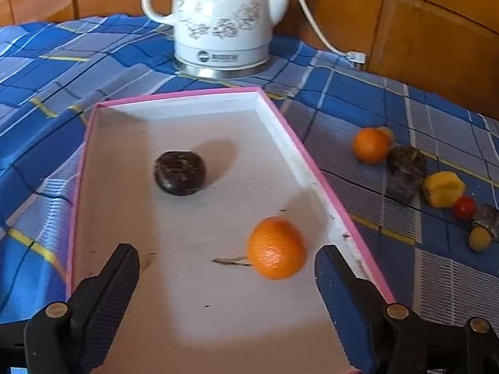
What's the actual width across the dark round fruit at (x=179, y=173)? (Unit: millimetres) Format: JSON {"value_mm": 41}
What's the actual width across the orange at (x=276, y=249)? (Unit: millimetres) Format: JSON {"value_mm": 39}
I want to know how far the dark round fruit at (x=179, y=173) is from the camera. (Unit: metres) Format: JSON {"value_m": 0.24}
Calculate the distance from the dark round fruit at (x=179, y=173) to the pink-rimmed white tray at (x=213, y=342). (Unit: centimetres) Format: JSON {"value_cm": 13}
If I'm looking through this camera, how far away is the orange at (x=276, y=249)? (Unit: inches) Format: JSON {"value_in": 7}
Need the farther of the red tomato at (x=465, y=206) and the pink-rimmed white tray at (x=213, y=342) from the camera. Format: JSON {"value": "red tomato"}
